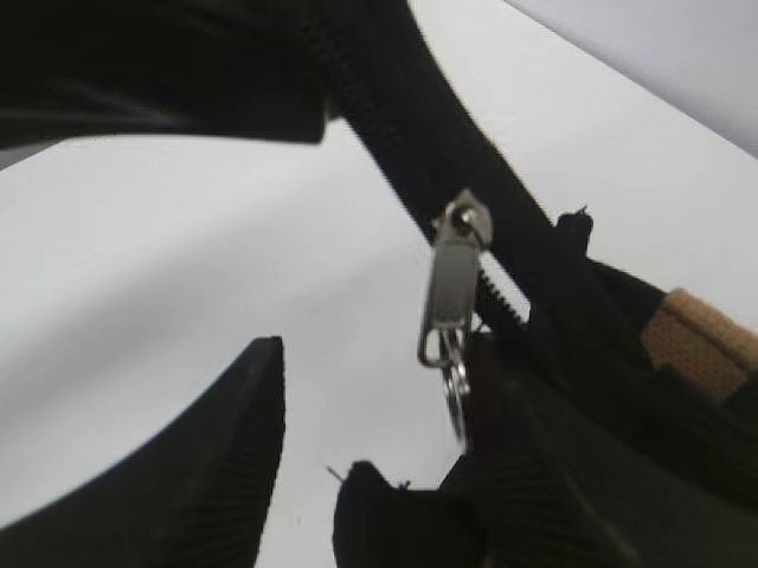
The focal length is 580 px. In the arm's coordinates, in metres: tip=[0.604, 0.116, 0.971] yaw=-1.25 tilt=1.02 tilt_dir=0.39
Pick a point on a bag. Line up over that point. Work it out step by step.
Bag: at (604, 414)
Where the gripper would land: (414, 544)
Error right in the image ≈ 0.052 m
Error up in the image ≈ 0.000 m
Image right, in the arm's axes = (cos(yaw), sin(yaw)) = (cos(-1.25), sin(-1.25)) = (0.315, -0.949)
Image up, in the arm's axes = (-sin(yaw), cos(yaw)) = (0.949, 0.315)
Move = error right × image right + error up × image up = 0.052 × (0.315, -0.949) + 0.000 × (0.949, 0.315) = (0.016, -0.049) m
New position = tip + move = (0.604, 0.116) + (0.016, -0.049) = (0.620, 0.067) m
Distance to move = √(0.016² + (-0.049)²) = 0.052 m
Lined up to begin with (within 0.02 m)? 0.052 ≥ 0.02, so no
